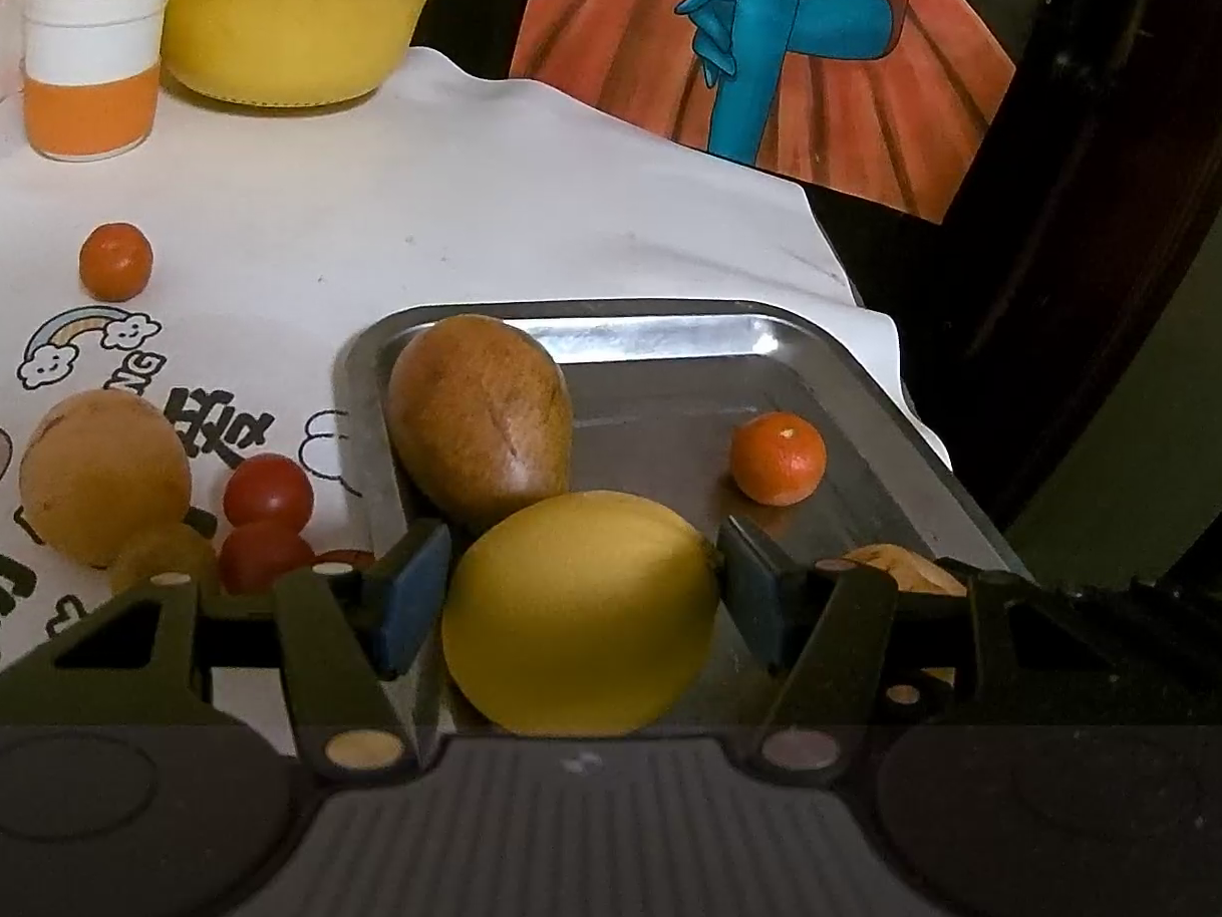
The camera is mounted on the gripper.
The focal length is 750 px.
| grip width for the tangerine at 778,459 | 3 cm |
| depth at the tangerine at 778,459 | 23 cm |
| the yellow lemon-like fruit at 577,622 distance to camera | 13 cm |
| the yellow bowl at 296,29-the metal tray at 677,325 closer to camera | The metal tray |
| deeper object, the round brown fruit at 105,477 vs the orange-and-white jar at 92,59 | The orange-and-white jar |
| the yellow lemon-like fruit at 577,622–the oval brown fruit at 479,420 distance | 8 cm |
